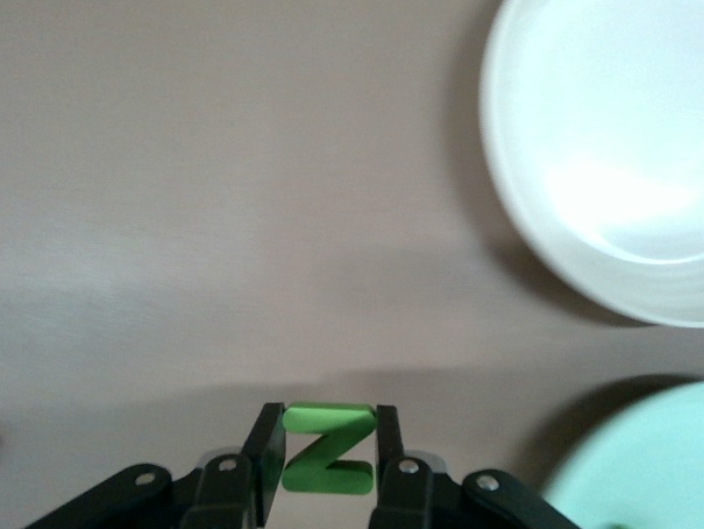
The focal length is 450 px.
How far does the camera sit from the pale pink plate near [610, 164]? Answer: 20.7 cm.
Depth estimate for the green plate near [680, 466], please. Answer: 20.0 cm.
So which is further, the spot at [633, 42] or the green Z-shaped letter near [326, 451]? Answer: The spot at [633, 42].
Is the distance from the camera to the spot at [426, 477] smaller than the distance from the camera to the spot at [224, 442]? Write 1 for yes and 0 for no. Answer: 1
Looking at this photo, what's the depth of the spot at [669, 93]? Answer: 21.0 cm.
I'd like the distance from the camera to the spot at [92, 318]. Answer: 20.4 cm.
In this picture, how far from the camera is the spot at [233, 428]? Answer: 20.5 cm.
